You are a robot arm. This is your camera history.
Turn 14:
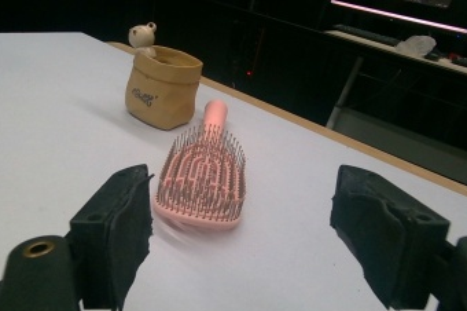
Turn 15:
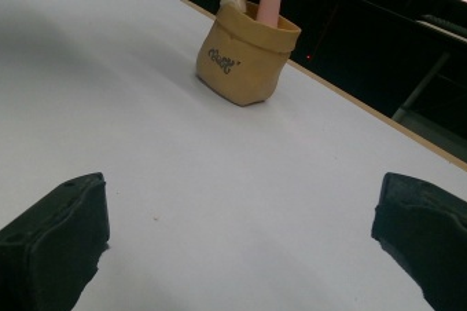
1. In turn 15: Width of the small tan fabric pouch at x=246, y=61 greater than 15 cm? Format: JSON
{"answer": false}
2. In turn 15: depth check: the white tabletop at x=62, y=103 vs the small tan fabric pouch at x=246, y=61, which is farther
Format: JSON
{"answer": "small tan fabric pouch"}
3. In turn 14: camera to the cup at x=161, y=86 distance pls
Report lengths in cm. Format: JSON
{"answer_cm": 32.3}
